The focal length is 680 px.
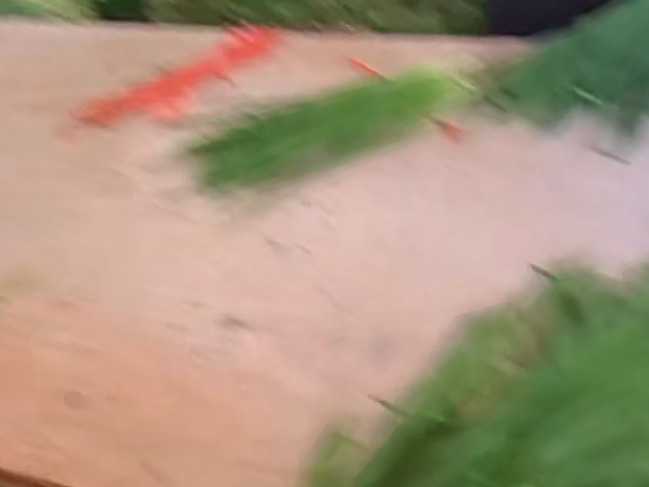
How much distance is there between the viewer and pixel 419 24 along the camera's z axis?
157.6 cm

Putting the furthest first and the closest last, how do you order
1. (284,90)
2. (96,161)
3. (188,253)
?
1. (284,90)
2. (96,161)
3. (188,253)

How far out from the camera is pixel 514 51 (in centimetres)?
101.7

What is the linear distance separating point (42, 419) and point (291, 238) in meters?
0.32

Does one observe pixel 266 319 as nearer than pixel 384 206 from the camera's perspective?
Yes

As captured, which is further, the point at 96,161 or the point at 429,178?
the point at 96,161

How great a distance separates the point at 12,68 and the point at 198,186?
590 millimetres

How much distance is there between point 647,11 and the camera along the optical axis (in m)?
1.01

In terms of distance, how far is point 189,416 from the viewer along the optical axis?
0.61 metres

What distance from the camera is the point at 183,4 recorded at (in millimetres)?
1779

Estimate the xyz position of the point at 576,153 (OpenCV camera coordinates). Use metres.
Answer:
(0.311, -0.111, 0.841)

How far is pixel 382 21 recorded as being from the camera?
1609 millimetres

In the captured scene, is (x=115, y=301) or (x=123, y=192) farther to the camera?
(x=123, y=192)

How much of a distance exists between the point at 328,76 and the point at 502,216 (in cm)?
52.6

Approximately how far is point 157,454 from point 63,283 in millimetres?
274

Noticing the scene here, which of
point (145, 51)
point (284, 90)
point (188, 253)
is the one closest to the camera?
point (188, 253)

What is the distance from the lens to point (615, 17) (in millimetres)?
1024

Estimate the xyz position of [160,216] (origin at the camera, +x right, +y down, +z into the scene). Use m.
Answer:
(-0.198, -0.033, 0.827)

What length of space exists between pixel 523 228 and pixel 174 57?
0.77m

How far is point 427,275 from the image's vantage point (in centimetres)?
73.0

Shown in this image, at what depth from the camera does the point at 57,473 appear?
0.57 meters

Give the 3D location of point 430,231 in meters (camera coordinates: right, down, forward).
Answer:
(0.122, -0.014, 0.782)

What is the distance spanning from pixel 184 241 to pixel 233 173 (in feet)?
0.43
